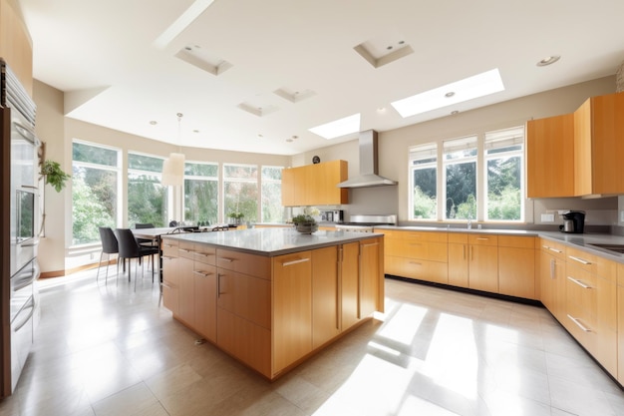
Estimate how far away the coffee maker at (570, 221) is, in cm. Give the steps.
Endpoints: (559, 226), (584, 226)
Real size ≈ 29.9 cm
Apparent size = 584 - 559 = 25 px
Focal length ≈ 240 px
Depth = focal length × real size / apparent size = 240 × 29.9 / 25 = 287.0 cm
